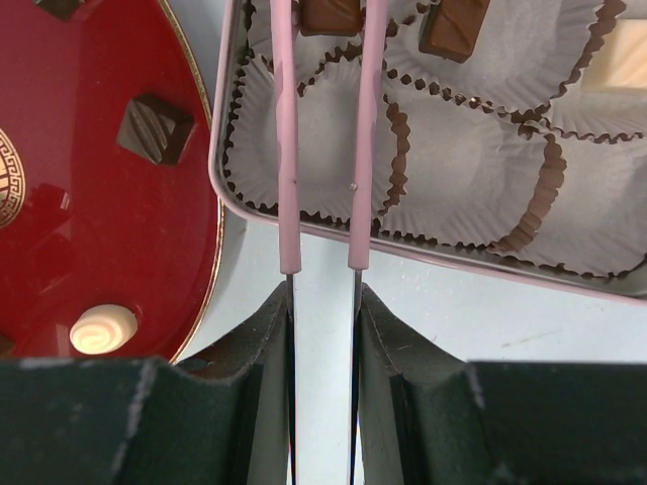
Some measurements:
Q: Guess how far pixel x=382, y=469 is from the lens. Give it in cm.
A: It's roughly 7.7 centimeters from the lens.
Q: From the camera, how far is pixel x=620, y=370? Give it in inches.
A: Approximately 1.3 inches.
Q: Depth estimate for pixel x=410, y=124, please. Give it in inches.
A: Somewhere near 6.8 inches.
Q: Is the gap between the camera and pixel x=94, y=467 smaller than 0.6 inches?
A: nope
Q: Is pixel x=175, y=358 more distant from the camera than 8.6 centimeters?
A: yep
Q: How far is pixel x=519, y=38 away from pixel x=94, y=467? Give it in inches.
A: Straight line: 7.2 inches.
